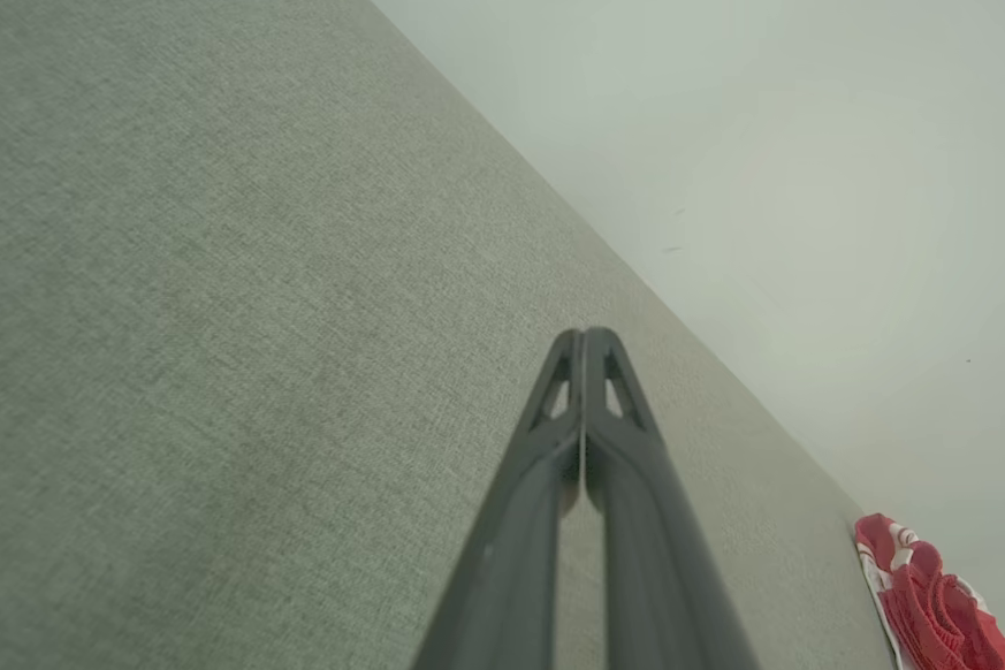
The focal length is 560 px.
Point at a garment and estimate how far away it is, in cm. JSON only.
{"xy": [937, 630], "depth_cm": 48.2}
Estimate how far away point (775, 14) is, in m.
0.54
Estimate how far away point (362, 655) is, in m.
0.17
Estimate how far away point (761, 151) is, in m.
0.61
